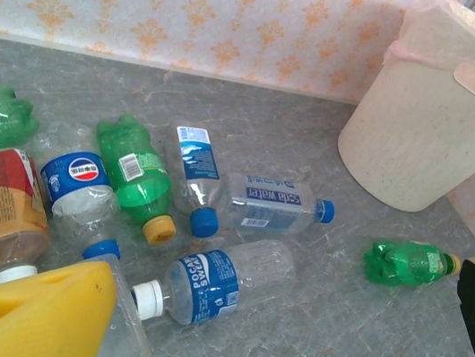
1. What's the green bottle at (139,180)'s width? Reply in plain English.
The breadth of the green bottle at (139,180) is about 0.055 metres.
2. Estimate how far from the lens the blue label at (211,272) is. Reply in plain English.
The range from the camera to the blue label at (211,272) is 0.325 metres.
